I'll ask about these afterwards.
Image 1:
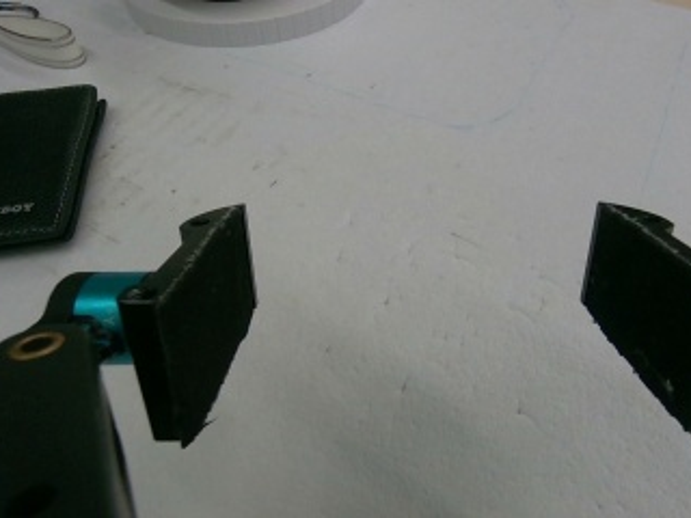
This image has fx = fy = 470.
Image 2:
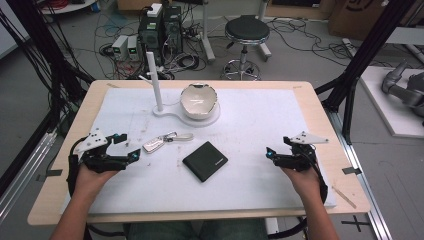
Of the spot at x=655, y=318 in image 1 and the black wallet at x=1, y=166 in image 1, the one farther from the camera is the black wallet at x=1, y=166 in image 1.
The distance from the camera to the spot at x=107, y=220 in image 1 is 20.5 centimetres.
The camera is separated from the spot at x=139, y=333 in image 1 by 7.5 centimetres.
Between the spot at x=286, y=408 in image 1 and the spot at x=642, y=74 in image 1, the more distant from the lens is the spot at x=642, y=74 in image 1.
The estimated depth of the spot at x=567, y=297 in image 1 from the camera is 16.6 centimetres.
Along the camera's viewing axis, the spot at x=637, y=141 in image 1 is 21.7 centimetres out.
